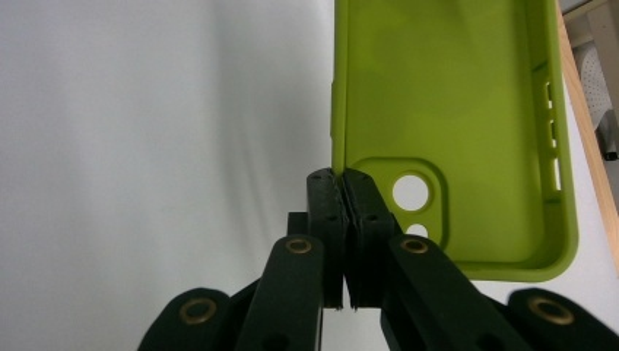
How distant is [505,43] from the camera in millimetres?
95

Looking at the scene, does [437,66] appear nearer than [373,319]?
Yes

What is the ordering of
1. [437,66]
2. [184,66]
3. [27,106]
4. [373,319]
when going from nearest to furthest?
1. [437,66]
2. [27,106]
3. [184,66]
4. [373,319]

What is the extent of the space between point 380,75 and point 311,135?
4.20 inches

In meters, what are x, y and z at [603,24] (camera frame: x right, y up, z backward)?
(1.014, 0.518, -1.090)

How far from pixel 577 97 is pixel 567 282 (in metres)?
0.250

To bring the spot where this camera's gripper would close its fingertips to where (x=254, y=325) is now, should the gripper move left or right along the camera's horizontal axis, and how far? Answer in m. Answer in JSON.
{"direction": "left", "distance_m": 0.017}

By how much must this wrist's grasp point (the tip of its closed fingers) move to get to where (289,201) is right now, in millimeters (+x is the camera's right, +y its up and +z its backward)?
(-20, -9, -75)

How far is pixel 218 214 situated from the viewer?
168mm

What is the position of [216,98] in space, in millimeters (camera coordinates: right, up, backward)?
(-51, 42, -177)

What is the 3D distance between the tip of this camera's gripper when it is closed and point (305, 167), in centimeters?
8.5

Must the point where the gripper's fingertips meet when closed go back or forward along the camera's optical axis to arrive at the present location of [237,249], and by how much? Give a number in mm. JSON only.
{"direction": "forward", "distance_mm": 58}

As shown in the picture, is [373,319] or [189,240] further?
[373,319]

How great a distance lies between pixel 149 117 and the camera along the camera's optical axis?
16.0 centimetres

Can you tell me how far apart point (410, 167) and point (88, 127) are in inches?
5.73

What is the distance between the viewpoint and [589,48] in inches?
56.75

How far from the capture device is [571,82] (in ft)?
1.333

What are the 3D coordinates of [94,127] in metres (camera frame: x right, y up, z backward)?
(-0.102, 0.022, -0.149)

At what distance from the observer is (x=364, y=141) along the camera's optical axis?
0.310 feet

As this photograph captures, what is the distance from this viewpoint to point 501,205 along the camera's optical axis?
0.294ft

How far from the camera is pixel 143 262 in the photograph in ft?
0.491

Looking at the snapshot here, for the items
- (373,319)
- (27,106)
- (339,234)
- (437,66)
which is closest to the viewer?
(339,234)

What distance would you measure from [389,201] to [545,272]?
4.3 cm

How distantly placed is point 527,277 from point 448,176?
33 mm

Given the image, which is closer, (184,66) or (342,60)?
(342,60)

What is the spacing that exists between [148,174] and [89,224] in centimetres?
3.3

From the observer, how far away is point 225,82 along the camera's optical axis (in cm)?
18.0
